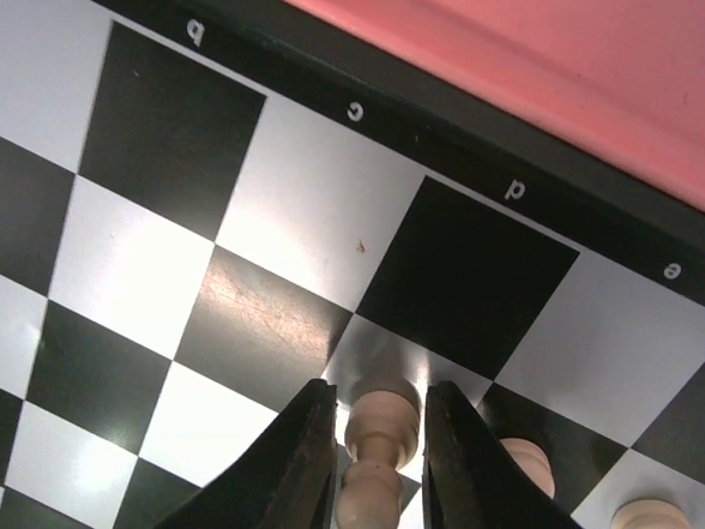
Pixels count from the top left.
### how much further forward from fingertips to the pink tray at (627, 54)
2.2 centimetres

### From the tips of the fingers, how far is it to the pawn at (383, 426)?
0.4 centimetres

### Where's the pink tray relative to the claw, left or right?
right

